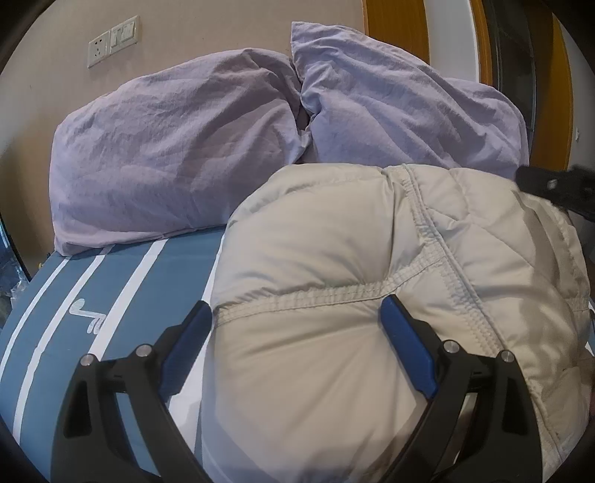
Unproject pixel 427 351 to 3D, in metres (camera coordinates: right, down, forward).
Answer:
(0.049, 0.041, 0.068)

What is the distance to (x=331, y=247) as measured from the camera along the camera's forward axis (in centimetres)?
12.1

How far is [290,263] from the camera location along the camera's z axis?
117 millimetres

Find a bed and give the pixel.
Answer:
(74, 305)

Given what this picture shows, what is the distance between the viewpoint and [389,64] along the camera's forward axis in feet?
0.89

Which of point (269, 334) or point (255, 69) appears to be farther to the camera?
point (255, 69)

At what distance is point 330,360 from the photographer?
9.2 centimetres

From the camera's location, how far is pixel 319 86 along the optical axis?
0.31 m

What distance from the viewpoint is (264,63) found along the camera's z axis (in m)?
0.30

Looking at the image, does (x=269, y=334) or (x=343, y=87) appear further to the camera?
(x=343, y=87)

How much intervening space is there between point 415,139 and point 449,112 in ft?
0.35

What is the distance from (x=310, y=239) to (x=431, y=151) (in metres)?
0.32

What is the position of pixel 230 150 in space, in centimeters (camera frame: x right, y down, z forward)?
(-10.0, -14.1, 31.9)

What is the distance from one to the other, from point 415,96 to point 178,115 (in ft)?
1.24

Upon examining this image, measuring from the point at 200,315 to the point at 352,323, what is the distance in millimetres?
74

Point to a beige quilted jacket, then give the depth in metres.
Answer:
(335, 279), 0.116 metres

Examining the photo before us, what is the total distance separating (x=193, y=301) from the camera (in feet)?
0.78

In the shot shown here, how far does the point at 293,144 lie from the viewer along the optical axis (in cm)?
34.1
